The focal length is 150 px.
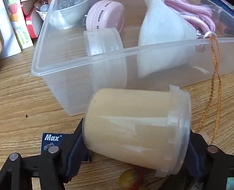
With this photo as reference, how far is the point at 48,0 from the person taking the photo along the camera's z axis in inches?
7.47

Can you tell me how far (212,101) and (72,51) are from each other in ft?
0.683

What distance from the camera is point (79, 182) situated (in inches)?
4.42

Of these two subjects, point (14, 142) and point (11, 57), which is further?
point (11, 57)

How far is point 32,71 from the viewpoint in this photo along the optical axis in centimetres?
8.8

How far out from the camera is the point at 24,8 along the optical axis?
0.168 metres

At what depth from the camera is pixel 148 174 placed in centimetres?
11.5

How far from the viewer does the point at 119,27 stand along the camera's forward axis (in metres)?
0.198

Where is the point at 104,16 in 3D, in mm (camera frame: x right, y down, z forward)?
(-17, -96, 164)

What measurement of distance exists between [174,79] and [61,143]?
12.4 centimetres

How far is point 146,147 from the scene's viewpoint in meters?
0.077

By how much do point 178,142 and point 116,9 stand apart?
0.564 feet

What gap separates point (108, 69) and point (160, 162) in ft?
0.235

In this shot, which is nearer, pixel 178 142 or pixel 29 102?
pixel 178 142

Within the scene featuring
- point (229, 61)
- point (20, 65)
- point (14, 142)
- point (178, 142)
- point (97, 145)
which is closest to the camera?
point (178, 142)

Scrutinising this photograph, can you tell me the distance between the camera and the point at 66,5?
0.188 metres

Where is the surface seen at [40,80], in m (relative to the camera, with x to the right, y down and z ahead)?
(-0.104, -0.018, 0.179)

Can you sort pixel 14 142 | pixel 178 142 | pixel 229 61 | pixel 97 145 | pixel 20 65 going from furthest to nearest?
1. pixel 20 65
2. pixel 229 61
3. pixel 14 142
4. pixel 97 145
5. pixel 178 142

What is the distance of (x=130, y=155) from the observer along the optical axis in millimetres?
83

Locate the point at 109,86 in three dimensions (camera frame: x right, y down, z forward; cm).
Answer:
(-0.7, -0.7, 12.7)

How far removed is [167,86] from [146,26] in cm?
7.0

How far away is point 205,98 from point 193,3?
0.149 meters

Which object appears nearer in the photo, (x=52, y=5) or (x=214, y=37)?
(x=214, y=37)
